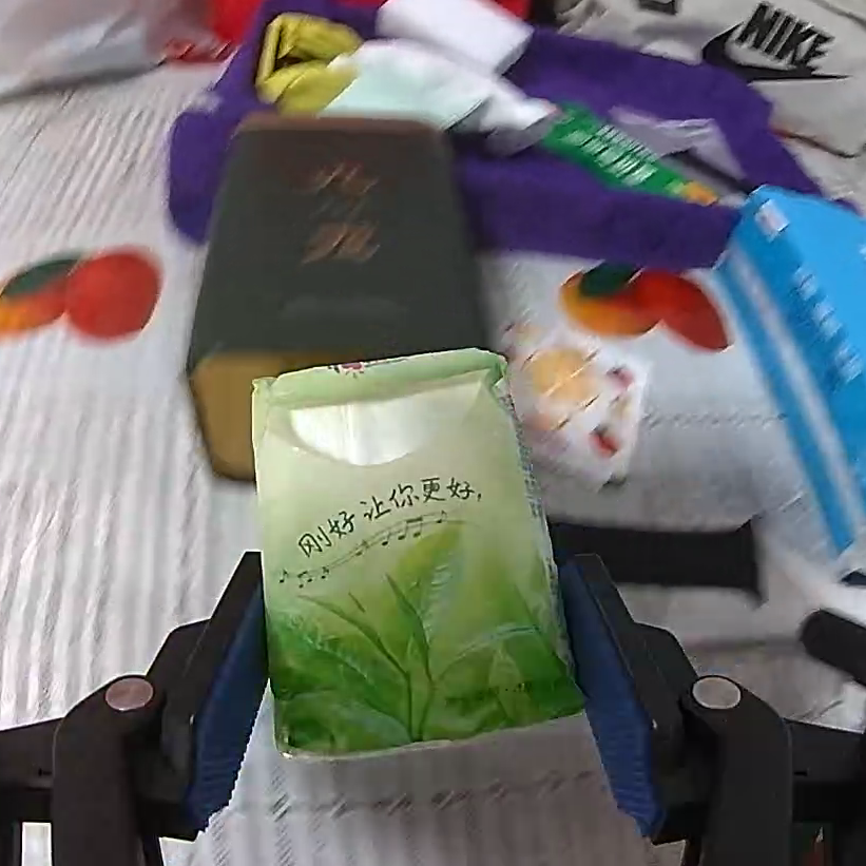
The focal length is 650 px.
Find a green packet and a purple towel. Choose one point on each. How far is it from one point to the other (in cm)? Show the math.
Green packet: pixel (410, 587), depth ≈ 10.1 cm
Purple towel: pixel (534, 201), depth ≈ 26.1 cm
Difference in the image plane ≈ 12.5 cm
Depth difference = 26.1 − 10.1 = 16.0 cm
Straight-line distance = √(difference in the image plane² + depth difference²) = √(12.5² + 16.0²) = 20.3 cm
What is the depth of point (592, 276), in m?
0.279
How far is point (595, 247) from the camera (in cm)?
28.0
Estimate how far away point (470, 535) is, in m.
0.106
